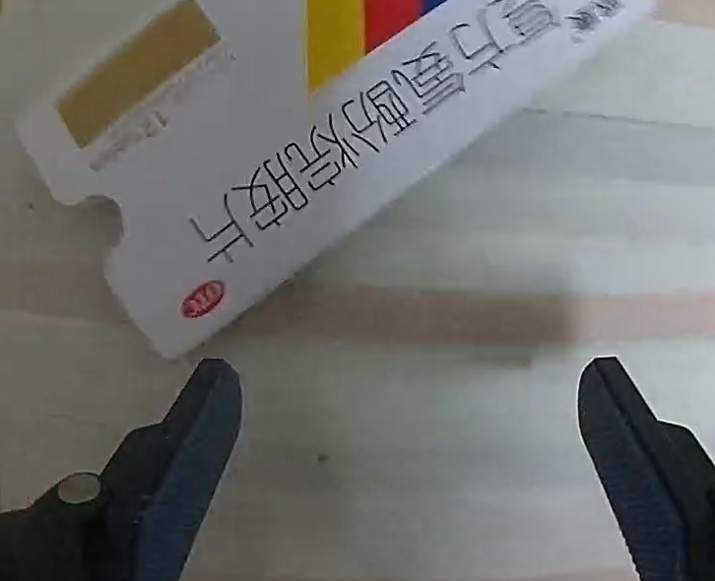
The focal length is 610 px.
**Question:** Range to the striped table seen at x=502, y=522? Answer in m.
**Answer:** 0.177 m

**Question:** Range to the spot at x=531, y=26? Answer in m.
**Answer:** 0.160 m

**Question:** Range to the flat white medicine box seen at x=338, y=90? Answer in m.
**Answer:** 0.161 m

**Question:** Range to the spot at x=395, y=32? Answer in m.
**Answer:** 0.159 m

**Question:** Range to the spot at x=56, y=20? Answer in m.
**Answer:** 0.160 m

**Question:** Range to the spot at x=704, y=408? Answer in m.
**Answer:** 0.174 m

